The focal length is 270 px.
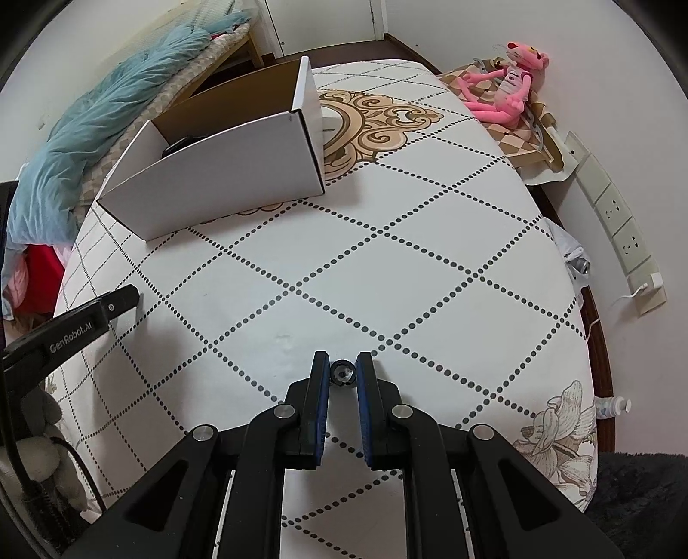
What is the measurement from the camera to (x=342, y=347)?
135mm

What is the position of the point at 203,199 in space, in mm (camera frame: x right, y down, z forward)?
(-100, -67, 165)

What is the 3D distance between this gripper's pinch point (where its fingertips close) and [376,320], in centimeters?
2.9

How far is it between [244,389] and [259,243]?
0.094 metres

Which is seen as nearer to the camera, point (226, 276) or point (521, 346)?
point (521, 346)

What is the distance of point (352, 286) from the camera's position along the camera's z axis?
0.483 feet

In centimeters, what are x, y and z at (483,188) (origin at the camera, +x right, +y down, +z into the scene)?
(10.1, -7.4, 16.1)

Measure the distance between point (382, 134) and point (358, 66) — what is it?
205 mm

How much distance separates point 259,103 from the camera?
19.6 cm

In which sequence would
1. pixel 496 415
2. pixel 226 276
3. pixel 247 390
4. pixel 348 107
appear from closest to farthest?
pixel 496 415 < pixel 247 390 < pixel 226 276 < pixel 348 107

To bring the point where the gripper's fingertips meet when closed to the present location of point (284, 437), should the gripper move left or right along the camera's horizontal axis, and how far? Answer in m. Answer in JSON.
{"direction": "left", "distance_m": 0.018}

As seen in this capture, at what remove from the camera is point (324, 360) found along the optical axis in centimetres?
11.2

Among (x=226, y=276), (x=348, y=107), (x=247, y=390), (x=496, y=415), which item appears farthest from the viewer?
(x=348, y=107)

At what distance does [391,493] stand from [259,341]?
10.9 centimetres

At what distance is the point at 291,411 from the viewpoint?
74 mm

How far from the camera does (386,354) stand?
13.0 centimetres

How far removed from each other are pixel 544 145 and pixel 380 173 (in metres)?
0.627

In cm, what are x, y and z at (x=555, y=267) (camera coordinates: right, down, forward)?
(13.8, -1.6, 13.0)

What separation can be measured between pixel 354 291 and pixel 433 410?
0.248 feet

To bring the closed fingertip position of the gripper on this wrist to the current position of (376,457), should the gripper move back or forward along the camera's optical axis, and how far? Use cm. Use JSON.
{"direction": "back", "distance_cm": 6.8}

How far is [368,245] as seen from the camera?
0.156 metres

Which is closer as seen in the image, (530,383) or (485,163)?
(530,383)

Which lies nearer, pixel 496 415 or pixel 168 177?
pixel 496 415

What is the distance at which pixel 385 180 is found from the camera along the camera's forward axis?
0.573ft

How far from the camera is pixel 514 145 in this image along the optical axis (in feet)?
1.496

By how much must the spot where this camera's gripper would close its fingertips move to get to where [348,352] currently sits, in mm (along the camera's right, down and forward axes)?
(2, -6, 4)
